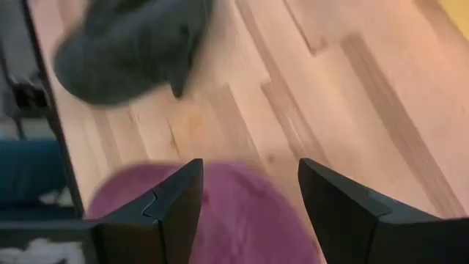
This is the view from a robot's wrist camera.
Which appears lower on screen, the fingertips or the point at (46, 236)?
the point at (46, 236)

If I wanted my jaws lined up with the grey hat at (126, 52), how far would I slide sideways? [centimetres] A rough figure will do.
left by 13

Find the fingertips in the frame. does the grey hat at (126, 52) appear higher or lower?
higher

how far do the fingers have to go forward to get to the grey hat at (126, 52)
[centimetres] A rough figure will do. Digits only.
17

